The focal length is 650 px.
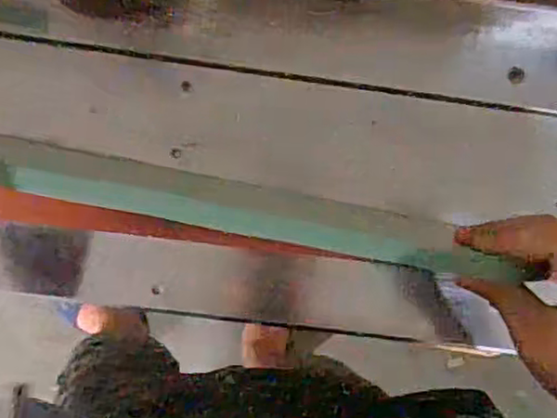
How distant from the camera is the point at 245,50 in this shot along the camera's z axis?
584mm

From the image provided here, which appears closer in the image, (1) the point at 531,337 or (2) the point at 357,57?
(1) the point at 531,337

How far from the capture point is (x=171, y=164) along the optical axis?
59.0cm

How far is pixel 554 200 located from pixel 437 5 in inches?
8.13

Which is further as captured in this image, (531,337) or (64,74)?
(64,74)

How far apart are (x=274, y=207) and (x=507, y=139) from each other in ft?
0.741

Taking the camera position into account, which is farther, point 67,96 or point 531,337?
point 67,96

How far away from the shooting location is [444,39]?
574 mm

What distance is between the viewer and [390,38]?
1.897 feet

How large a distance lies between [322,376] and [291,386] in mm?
30

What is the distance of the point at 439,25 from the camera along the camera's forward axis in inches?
22.49

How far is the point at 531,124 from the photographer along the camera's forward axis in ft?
1.909

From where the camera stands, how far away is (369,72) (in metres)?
0.591

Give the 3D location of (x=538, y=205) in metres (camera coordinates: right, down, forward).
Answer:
(0.241, -0.003, 0.593)

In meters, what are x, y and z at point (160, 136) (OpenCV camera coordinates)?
(-0.106, -0.066, 0.585)

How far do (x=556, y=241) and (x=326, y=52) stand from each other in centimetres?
27.6

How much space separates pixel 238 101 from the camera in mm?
599

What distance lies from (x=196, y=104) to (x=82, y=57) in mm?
105

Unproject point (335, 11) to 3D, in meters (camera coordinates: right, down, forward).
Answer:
(0.051, -0.177, 0.573)

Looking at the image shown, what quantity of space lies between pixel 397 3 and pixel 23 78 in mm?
330

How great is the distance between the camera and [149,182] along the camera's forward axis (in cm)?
58.8
